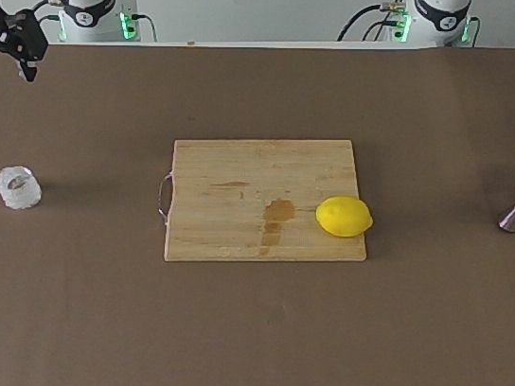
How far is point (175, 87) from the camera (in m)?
1.18
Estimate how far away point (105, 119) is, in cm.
113.3
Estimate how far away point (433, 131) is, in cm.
112.1
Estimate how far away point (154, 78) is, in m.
1.20
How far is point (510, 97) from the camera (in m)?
1.17
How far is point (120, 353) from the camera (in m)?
0.86
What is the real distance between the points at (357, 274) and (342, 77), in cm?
44.3
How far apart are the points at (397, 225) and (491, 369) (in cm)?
26.3
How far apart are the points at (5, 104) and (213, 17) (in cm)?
99.0
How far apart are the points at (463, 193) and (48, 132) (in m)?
0.78
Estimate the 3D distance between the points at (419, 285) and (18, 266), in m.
0.65
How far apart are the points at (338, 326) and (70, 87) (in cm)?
70.4
